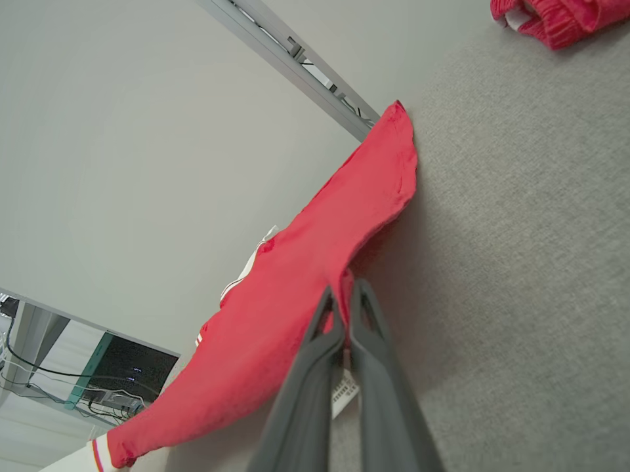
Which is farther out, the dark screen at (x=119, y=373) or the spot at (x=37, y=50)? The dark screen at (x=119, y=373).
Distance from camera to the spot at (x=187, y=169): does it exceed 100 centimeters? no
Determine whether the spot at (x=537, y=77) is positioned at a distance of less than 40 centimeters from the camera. yes
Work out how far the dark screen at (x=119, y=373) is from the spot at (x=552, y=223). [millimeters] Straight line: 1818 millimeters.
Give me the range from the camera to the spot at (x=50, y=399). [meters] It's about 1.409 meters away.
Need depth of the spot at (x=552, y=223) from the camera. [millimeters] 138 millimeters, roughly.
